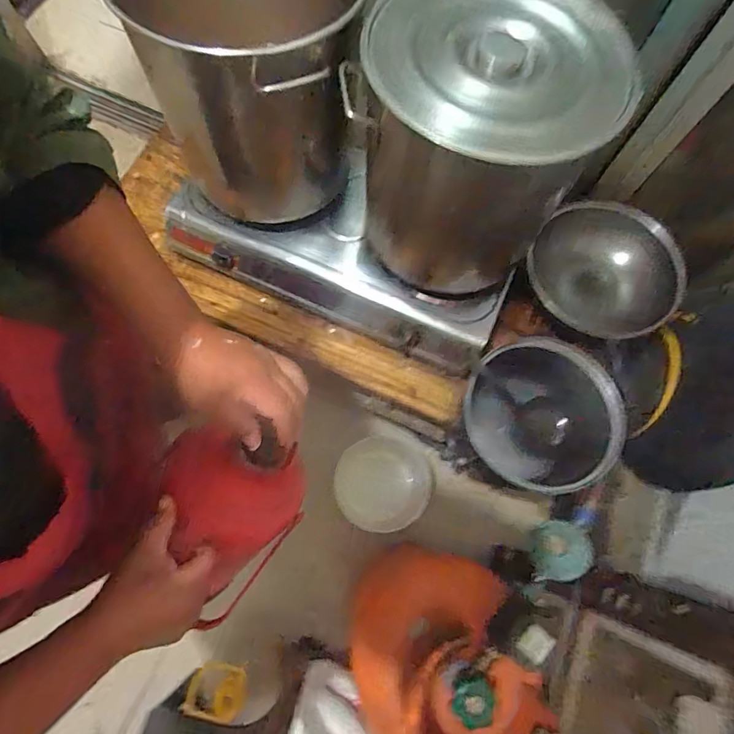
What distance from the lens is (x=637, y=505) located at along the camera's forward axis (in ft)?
3.687

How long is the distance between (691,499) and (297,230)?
1093 mm

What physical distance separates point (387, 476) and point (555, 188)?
849mm

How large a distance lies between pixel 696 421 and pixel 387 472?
74.7 centimetres

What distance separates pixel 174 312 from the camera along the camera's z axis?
401 millimetres

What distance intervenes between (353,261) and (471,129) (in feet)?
1.367

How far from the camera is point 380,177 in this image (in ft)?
2.624

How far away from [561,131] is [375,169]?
0.335 metres

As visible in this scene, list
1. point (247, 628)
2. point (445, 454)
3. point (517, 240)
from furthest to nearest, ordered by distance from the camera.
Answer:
point (445, 454) → point (247, 628) → point (517, 240)

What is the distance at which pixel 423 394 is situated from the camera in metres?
0.933

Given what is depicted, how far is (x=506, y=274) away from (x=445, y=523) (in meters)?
0.724

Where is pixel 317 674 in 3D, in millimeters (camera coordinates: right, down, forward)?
(-105, 654, 953)

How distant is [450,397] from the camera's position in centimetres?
92.0

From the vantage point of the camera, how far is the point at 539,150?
540mm

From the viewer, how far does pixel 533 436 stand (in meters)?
0.923

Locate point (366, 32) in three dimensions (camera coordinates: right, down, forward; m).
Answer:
(0.000, -0.439, 0.587)

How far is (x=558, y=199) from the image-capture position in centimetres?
56.9

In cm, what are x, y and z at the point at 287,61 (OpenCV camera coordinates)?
(-10.9, -41.8, 61.2)

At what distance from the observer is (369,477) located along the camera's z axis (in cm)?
120.3

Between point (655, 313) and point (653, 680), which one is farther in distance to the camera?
point (655, 313)

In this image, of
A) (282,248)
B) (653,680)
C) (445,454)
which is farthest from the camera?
(445,454)

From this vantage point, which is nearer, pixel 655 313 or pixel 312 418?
pixel 655 313

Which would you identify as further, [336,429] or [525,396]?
[336,429]
